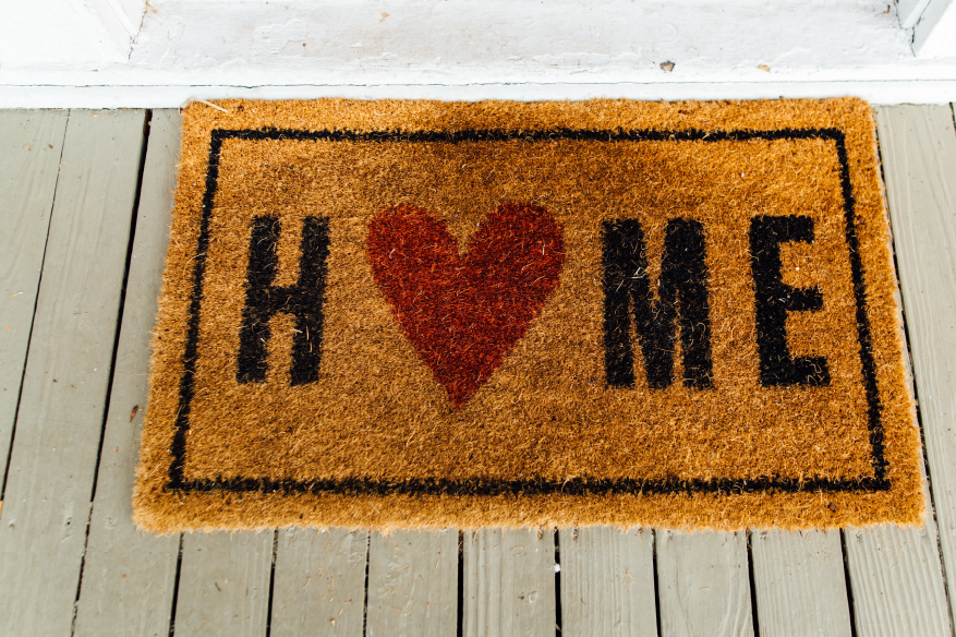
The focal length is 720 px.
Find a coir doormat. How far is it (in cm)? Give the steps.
Location: (528, 322)
Edge pixels: (161, 322), (894, 322)
Span in the image = 894 - 161 = 733 px
Actual span ~ 75.0 cm
Distance = focal length * actual span / span in the image = 720 * 75.0 / 733 = 73.7 cm
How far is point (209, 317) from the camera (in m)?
0.74
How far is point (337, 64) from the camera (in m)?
0.76
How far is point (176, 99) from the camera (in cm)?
79.8
